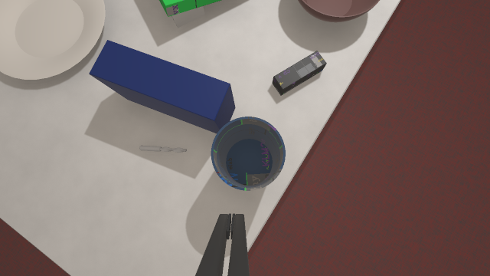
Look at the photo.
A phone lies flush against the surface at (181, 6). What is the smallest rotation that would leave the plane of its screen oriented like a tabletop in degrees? about 90 deg
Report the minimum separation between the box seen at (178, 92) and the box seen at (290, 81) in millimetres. about 63 mm
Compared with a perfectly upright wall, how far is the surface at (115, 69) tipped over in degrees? about 90 deg
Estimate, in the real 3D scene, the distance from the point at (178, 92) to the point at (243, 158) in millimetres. about 119 mm
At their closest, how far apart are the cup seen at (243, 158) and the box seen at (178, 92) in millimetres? about 15 mm
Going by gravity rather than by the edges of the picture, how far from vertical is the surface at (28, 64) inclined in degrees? about 71 deg
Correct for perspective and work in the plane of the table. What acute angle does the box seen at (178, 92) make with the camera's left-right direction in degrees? about 21 deg
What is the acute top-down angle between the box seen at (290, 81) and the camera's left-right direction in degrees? about 32 deg
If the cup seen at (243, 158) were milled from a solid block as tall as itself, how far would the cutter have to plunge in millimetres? about 97 mm
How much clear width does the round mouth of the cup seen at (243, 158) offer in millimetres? about 64 mm
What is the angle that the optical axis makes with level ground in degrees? about 79 deg
